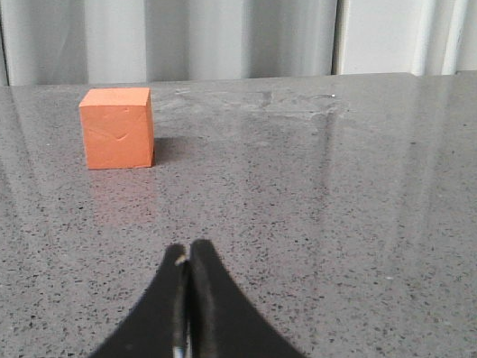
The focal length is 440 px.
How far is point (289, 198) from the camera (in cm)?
35.0
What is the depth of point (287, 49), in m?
0.719
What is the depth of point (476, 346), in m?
0.211
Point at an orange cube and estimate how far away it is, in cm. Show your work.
Position in the image: (114, 114)
Endpoints: (115, 88), (118, 168)
Apparent size = sqrt((118 - 115)**2 + (168 - 88)**2) = 80 px
Actual size ~ 7.9 cm
Depth = focal length * actual size / apparent size = 440 * 7.9 / 80 = 43.5 cm
